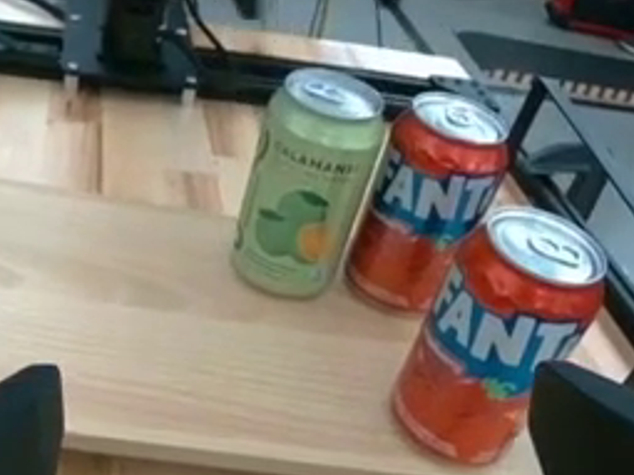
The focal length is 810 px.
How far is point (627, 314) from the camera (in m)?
0.59
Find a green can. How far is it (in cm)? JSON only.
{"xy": [321, 140], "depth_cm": 41.2}
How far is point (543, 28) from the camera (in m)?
3.59
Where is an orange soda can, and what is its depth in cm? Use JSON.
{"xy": [448, 157], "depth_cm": 42.4}
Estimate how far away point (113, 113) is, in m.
0.70
